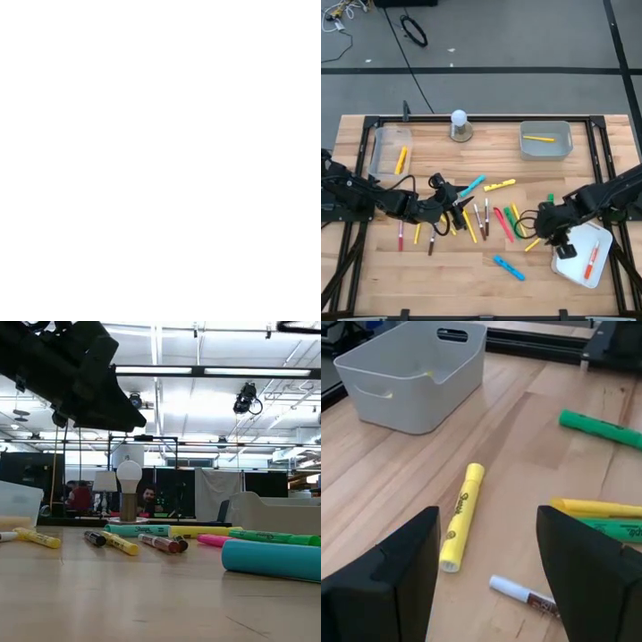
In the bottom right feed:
Looking at the image, how far left or right of the fingertips is the yellow marker at (461, 515), in cm? A rough figure will do. Don't use digits. -> left one centimetre
Along the approach direction, how far must the gripper still advance to reach the yellow marker at (461, 515), in cm? A rough figure will do. Don't use digits. -> fifteen centimetres
